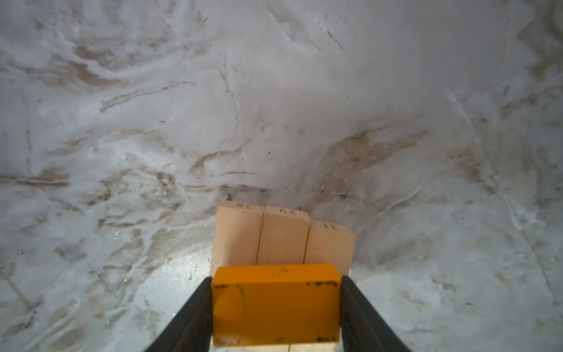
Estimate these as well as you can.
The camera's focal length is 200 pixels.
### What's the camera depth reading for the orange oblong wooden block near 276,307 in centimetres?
about 8.6 centimeters

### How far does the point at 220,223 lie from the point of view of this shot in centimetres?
about 10.5 centimeters

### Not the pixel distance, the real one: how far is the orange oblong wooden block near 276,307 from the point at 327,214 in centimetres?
about 5.4 centimeters

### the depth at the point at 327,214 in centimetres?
about 11.8 centimeters

